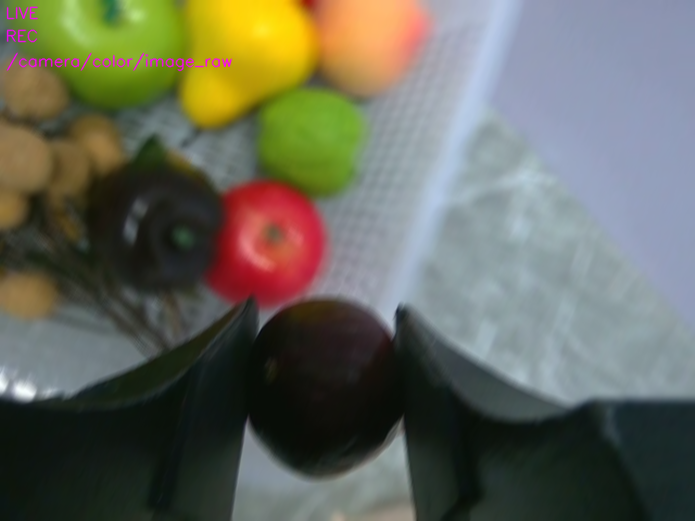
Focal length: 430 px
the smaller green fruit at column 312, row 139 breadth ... 64 millimetres
